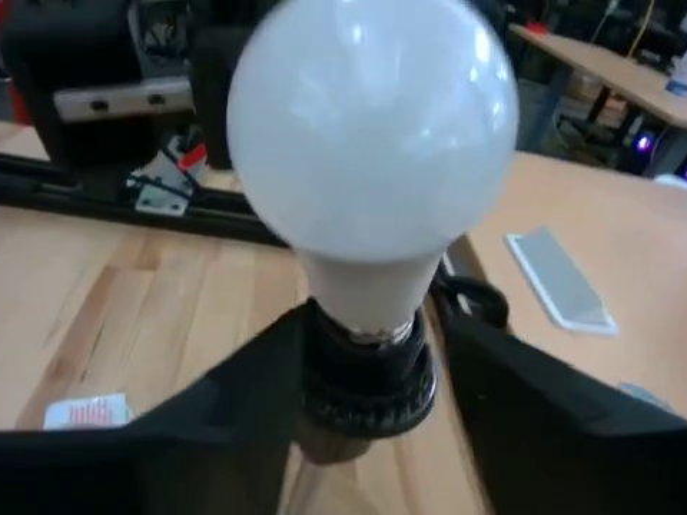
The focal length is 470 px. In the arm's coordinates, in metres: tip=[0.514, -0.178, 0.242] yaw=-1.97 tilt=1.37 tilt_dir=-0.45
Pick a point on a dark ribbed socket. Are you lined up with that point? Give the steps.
Dark ribbed socket: pixel (365, 375)
Going straight down, the gripper lands at: (389, 331)
Gap right in the image ≈ -0.001 m
Gap up in the image ≈ 0.002 m
Image right, in the arm's axes = (cos(yaw), sin(yaw)) = (cos(-1.97), sin(-1.97)) = (-0.389, -0.921)
Image up, in the arm's axes = (-sin(yaw), cos(yaw)) = (0.921, -0.389)
Move = gap right × image right + gap up × image up = -0.001 × (-0.389, -0.921) + 0.002 × (0.921, -0.389) = (0.002, 0.000) m
New position = tip + move = (0.514, -0.178) + (0.002, 0.000) = (0.516, -0.178) m
Distance to move = √(0.002² + 0.000²) = 0.002 m
Lined up (within 0.02 m)? 0.002 < 0.02, so yes
